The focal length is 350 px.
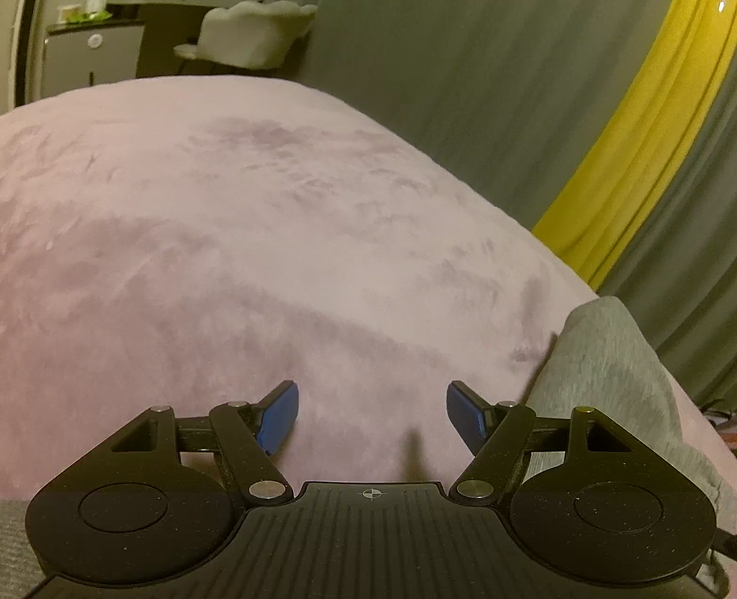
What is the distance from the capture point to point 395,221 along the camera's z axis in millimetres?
365

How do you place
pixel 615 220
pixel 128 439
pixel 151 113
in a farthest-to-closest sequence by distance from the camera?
pixel 615 220 → pixel 151 113 → pixel 128 439

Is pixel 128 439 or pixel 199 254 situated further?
pixel 199 254

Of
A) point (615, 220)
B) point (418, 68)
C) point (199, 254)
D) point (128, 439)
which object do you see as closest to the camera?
point (128, 439)

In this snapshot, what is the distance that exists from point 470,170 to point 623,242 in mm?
607

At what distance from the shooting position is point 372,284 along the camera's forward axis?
28.1 cm

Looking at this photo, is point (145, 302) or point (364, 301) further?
point (364, 301)

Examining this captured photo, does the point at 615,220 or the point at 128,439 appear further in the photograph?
the point at 615,220

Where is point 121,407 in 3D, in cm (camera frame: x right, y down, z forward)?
(-12.5, 5.4, 14.1)

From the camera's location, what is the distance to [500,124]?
3.511ft

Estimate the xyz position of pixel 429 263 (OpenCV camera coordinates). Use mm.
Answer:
(59, -35, 335)

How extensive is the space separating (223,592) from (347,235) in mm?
298

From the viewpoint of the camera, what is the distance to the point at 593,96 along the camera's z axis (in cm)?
83.3

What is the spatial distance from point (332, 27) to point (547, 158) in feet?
3.555

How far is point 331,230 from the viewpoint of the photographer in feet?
1.020

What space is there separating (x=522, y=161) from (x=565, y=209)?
0.222 metres

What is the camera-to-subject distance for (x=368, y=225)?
1.120ft

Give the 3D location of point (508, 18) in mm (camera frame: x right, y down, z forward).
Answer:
(481, -968, 862)

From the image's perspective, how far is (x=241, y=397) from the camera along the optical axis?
0.577 ft

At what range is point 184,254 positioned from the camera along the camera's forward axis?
0.224 m

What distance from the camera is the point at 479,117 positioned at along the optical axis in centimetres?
110.1

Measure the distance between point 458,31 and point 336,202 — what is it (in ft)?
3.746

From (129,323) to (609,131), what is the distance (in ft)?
4.153
